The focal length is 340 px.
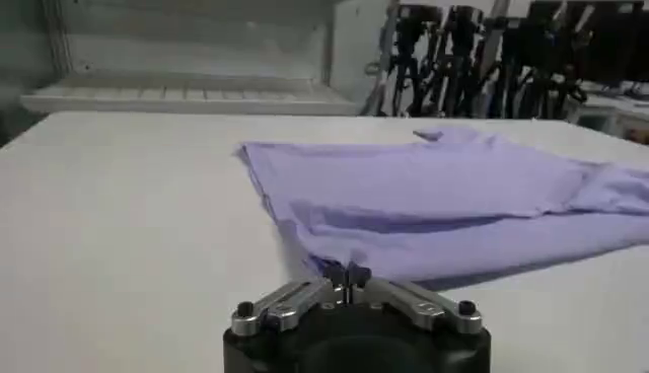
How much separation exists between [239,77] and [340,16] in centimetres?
45.8

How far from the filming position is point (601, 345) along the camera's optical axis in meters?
0.226

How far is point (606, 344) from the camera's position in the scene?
0.227 m

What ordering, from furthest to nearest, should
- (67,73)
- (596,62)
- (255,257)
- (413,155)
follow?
(596,62), (67,73), (413,155), (255,257)

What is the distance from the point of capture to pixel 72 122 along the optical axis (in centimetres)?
51.1

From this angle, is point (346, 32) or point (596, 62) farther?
point (596, 62)

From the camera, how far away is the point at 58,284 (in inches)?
8.84

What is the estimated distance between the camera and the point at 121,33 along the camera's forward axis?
1.106 m

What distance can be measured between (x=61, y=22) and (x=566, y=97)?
1.959 m

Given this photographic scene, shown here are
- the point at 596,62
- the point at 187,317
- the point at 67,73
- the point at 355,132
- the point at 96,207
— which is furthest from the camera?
the point at 596,62

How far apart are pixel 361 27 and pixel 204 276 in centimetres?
134.4

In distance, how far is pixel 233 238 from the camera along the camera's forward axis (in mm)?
290

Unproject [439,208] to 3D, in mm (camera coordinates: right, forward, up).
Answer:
(127, 371, -19)

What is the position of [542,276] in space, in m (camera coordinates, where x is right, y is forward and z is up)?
(0.188, 0.288, -0.074)

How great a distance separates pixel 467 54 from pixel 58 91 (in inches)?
55.35

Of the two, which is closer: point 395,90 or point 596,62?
point 395,90

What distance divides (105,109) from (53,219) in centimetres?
72.2

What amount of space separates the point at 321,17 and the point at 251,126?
908 mm

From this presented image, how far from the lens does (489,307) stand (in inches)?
9.74

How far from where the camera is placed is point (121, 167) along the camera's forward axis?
38.9 centimetres

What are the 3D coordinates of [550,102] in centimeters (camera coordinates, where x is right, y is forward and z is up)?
(99.1, 146.5, 38.8)

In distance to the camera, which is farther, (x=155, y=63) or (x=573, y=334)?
(x=155, y=63)

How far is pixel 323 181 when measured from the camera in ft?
1.317
